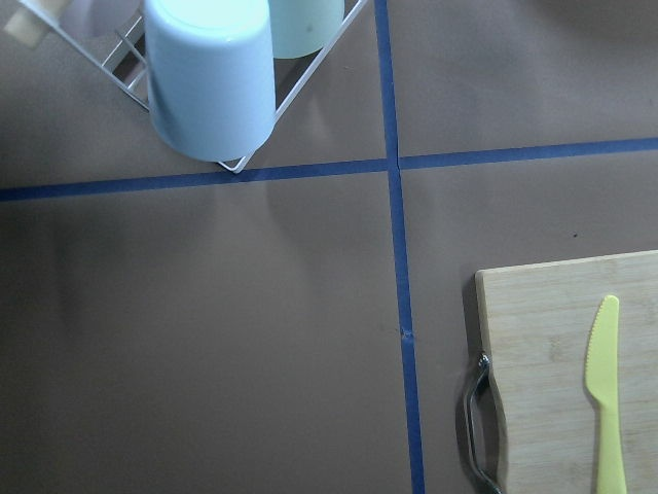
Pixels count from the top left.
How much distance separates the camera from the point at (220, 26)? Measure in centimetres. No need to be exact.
23
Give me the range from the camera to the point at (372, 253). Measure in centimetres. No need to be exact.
37
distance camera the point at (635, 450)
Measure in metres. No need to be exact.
0.35
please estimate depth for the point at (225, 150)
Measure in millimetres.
267
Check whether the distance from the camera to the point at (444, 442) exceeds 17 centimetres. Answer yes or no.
yes
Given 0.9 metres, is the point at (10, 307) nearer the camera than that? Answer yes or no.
yes
